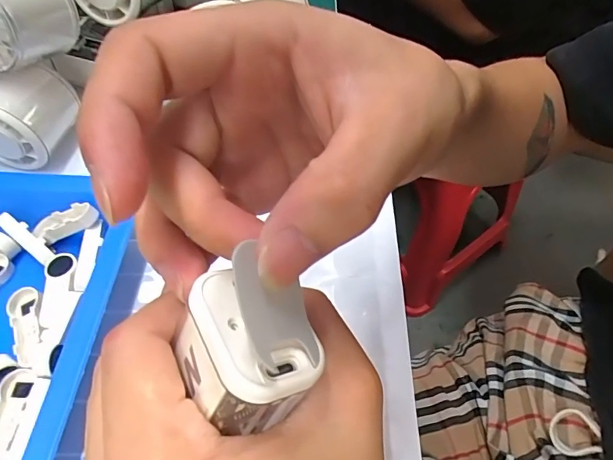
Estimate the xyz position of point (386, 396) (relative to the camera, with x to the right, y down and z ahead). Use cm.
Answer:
(4.4, 9.1, 24.1)

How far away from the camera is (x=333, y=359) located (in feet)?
0.417

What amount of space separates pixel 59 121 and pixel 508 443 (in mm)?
431

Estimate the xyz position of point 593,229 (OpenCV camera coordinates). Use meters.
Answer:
(0.759, 0.000, 1.174)

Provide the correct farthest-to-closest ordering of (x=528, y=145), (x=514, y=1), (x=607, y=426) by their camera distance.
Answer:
(x=514, y=1)
(x=607, y=426)
(x=528, y=145)

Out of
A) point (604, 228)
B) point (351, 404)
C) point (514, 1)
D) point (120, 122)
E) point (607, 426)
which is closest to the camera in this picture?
point (120, 122)

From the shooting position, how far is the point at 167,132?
4.93 inches

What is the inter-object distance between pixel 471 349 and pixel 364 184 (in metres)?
0.378

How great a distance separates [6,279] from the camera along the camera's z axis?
0.280 metres

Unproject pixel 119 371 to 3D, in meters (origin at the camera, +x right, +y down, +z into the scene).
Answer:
(-0.048, 0.036, 0.114)

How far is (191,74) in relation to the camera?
0.381 feet

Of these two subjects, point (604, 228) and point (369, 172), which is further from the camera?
point (604, 228)

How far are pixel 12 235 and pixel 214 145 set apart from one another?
21.7cm

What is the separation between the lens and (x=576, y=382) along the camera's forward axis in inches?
14.03

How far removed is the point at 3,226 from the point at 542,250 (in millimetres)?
1227

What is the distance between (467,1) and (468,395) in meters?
0.359

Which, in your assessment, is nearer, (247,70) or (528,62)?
(247,70)

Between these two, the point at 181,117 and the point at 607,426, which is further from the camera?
the point at 607,426

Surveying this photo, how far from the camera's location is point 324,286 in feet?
0.913

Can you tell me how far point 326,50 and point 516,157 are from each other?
191mm

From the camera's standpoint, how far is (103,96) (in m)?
0.099

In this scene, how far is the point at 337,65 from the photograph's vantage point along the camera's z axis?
0.420 ft

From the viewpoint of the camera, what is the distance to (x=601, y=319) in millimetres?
363
